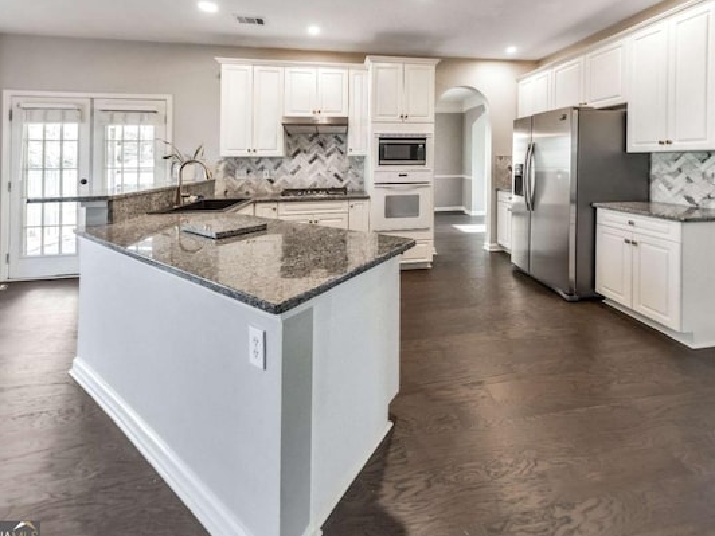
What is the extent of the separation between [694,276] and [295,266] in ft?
9.70

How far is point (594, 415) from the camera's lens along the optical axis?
2360 millimetres

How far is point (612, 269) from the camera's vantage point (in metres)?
4.02

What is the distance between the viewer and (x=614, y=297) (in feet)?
13.1

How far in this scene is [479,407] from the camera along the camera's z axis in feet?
8.15

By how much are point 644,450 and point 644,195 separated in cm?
301

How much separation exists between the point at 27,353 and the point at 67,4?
10.2 ft

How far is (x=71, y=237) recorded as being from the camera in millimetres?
5733

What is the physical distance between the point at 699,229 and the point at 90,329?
387 cm

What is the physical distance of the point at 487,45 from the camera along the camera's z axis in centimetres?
561

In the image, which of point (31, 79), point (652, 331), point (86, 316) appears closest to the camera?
point (86, 316)

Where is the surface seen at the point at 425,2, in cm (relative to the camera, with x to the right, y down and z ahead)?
(60, -233, 419)

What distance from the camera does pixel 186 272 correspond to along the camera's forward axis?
1.64m

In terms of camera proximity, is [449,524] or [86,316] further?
[86,316]

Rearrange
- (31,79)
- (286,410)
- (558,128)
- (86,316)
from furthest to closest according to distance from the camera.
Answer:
(31,79)
(558,128)
(86,316)
(286,410)

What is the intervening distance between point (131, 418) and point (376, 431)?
44.3 inches

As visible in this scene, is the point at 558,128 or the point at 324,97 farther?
the point at 324,97

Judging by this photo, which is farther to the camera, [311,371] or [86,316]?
[86,316]

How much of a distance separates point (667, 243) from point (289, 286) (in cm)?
304

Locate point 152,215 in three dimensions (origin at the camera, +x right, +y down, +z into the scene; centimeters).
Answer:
(-135, -35, 328)

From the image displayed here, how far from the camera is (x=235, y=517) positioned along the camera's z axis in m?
1.59

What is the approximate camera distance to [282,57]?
5.85m

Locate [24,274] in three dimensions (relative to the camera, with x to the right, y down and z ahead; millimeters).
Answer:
(-3660, 71, 5561)
